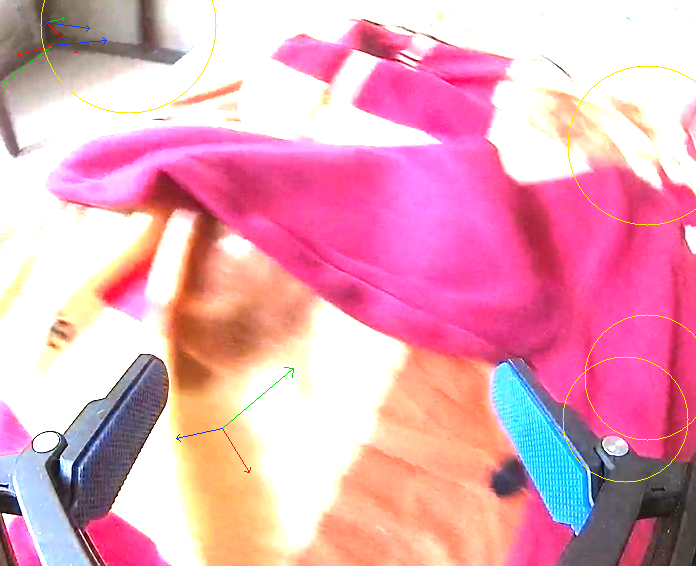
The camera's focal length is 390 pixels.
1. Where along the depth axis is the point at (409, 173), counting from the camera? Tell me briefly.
Roughly 23.2 cm from the viewpoint.
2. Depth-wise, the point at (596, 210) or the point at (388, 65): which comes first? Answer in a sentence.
The point at (596, 210) is closest.
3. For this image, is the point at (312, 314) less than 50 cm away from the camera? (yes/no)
yes
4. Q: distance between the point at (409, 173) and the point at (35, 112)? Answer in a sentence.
The distance is about 156.5 cm.
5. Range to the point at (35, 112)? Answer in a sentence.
The camera is 103.1 cm from the point at (35, 112).
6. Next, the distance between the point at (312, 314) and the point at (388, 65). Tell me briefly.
roughly 22.9 cm
